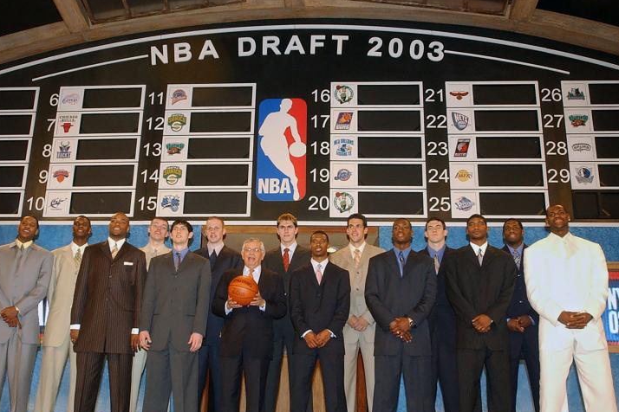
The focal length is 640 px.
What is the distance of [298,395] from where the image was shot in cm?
484

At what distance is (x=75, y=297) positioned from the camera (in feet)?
17.1

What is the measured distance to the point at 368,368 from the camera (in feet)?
17.2

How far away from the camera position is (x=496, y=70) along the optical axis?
24.1 ft

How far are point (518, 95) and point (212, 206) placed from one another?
3614 millimetres

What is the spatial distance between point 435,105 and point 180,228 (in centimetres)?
339

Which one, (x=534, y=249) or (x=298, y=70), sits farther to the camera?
(x=298, y=70)

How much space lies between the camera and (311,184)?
23.0 feet

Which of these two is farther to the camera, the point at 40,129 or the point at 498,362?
the point at 40,129

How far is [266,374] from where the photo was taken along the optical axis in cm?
502

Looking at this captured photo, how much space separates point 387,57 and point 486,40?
3.82 ft

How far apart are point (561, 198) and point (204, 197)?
383 cm

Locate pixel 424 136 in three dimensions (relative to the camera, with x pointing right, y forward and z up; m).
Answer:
(1.27, 7.11, 0.77)

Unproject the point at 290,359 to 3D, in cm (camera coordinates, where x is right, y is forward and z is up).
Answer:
(-14, 501, -119)

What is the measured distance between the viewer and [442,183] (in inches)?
273

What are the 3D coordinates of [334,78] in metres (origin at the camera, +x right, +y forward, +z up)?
(0.28, 7.42, 1.47)

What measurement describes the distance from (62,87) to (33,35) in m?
0.68

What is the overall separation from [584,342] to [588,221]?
2.30 metres

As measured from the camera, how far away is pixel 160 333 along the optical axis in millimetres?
5015

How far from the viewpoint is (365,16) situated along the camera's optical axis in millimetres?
7663

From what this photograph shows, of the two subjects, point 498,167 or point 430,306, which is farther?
point 498,167
